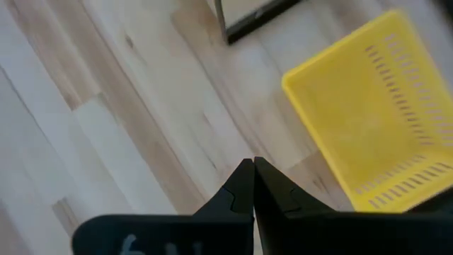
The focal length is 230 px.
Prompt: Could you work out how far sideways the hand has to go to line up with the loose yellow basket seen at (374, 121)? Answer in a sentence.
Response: I'd say 13.9 cm to the right.

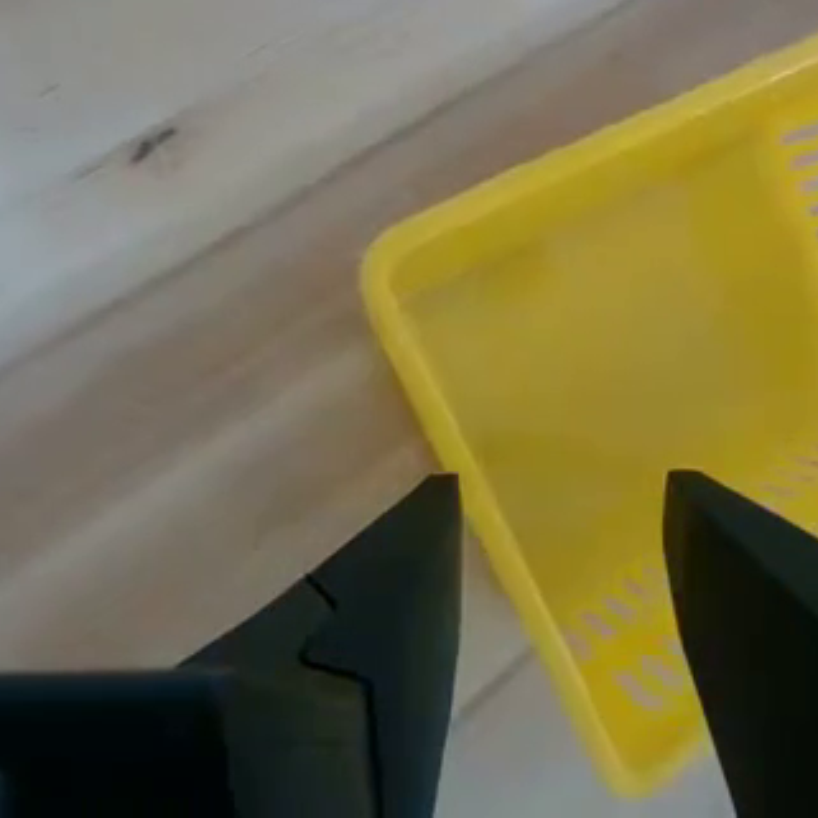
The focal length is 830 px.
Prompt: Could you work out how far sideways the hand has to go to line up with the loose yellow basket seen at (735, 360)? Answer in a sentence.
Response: I'd say 5.9 cm to the right.

